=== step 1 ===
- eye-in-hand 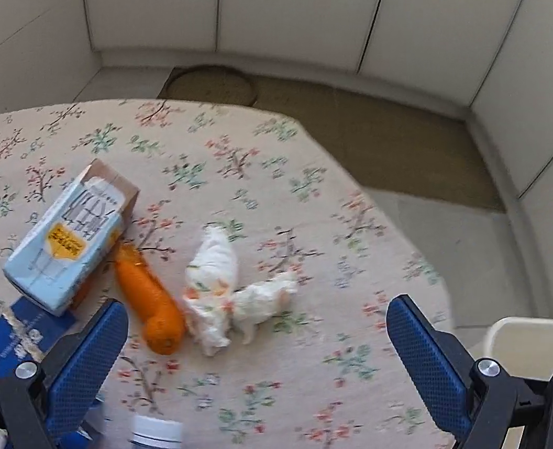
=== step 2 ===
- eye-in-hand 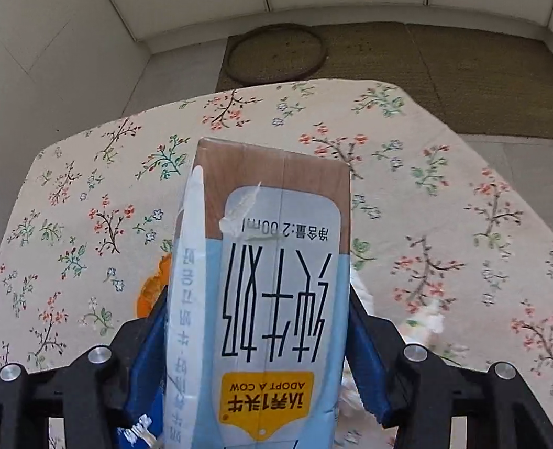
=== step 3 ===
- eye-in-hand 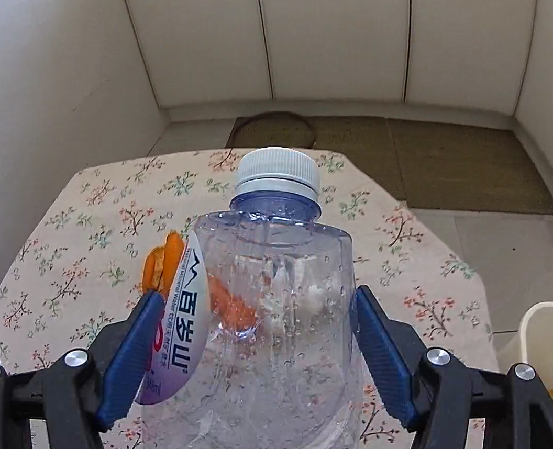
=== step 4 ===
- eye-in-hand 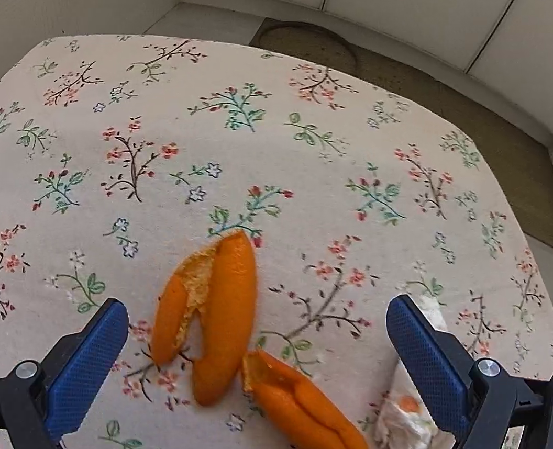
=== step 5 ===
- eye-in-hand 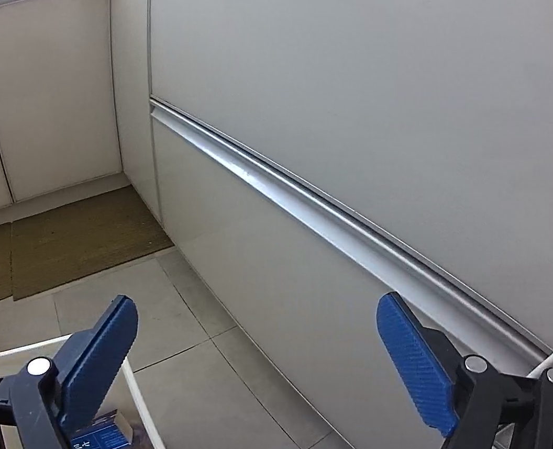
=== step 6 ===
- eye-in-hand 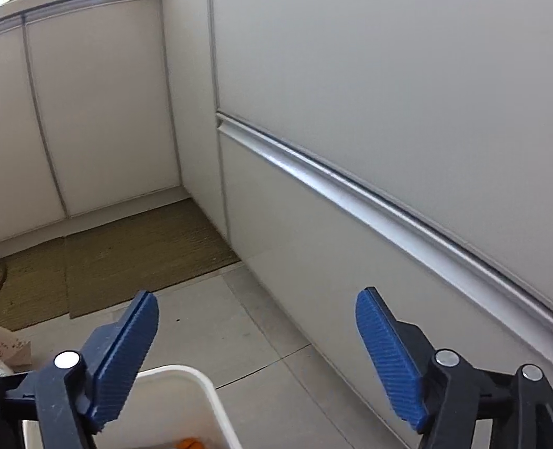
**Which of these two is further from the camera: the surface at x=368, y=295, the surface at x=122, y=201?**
surface at x=122, y=201

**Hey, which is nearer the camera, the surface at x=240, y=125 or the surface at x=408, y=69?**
surface at x=408, y=69

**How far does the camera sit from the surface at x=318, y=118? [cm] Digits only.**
34.5

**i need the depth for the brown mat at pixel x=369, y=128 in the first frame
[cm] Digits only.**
81.3

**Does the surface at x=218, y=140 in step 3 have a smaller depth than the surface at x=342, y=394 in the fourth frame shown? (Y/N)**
N.

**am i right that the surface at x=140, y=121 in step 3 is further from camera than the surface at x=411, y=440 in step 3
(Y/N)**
Y.

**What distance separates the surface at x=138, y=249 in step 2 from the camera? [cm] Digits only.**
23.9

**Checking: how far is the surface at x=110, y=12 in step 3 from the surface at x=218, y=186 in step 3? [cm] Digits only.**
70.6

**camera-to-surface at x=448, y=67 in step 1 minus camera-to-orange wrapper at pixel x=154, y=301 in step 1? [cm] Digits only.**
55.6

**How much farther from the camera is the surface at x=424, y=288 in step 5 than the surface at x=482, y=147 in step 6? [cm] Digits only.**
2.9

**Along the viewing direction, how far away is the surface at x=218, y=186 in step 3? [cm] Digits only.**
40.4

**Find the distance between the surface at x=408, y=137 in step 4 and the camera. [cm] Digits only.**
23.2

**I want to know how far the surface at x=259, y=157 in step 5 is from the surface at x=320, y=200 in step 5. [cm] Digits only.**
9.5

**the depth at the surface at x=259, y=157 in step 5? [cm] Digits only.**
34.2

